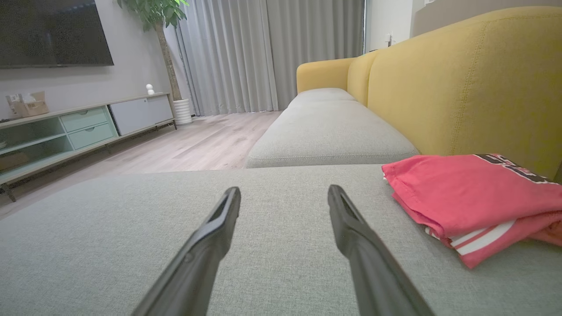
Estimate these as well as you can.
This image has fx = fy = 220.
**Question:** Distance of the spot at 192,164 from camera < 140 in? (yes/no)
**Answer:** Yes

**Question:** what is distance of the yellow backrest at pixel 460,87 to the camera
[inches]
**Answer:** 19.7 in

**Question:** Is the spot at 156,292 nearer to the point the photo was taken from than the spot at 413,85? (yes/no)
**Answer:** Yes

